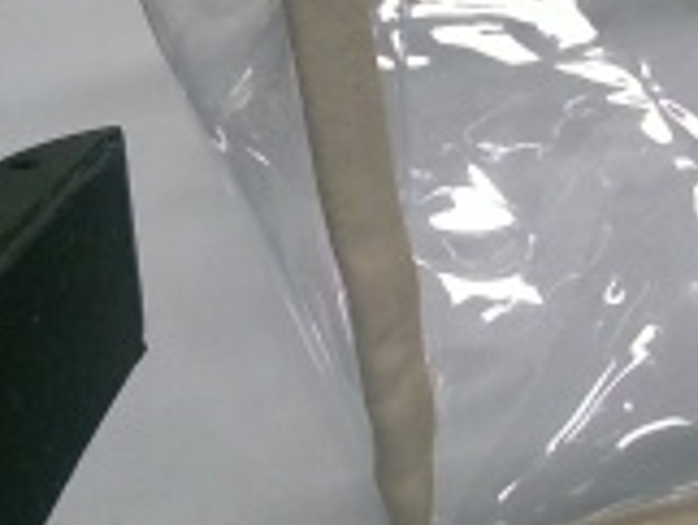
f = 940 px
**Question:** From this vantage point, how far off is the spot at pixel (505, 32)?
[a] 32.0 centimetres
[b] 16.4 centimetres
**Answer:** a

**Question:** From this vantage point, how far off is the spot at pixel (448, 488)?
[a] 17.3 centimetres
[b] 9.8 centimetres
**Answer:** a

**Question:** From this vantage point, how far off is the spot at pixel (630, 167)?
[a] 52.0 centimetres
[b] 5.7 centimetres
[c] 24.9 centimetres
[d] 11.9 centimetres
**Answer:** c

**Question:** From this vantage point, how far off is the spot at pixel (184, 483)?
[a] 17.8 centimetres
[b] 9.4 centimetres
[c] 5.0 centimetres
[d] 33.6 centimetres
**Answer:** a

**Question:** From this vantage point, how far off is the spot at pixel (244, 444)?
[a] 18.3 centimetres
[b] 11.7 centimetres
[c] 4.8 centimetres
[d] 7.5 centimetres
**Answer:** a

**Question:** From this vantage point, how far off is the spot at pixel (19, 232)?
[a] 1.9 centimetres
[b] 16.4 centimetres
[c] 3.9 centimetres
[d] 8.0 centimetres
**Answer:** d

